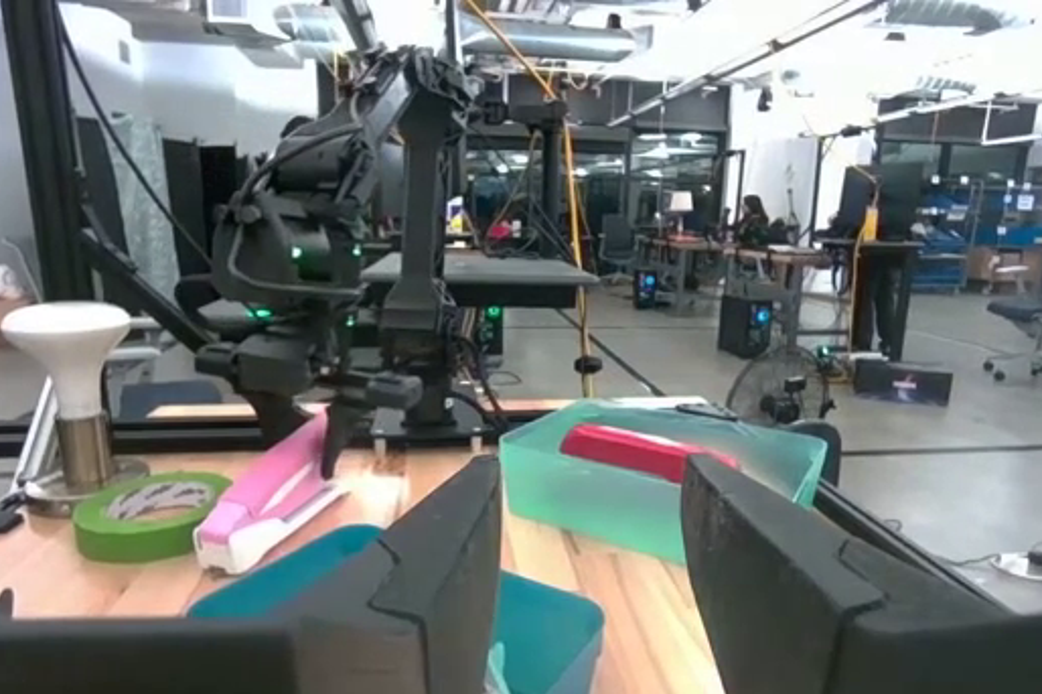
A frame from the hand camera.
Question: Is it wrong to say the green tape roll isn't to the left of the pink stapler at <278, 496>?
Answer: Yes

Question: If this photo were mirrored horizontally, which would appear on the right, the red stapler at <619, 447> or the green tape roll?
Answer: The green tape roll

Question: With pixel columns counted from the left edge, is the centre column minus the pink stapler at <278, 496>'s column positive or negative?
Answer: Positive

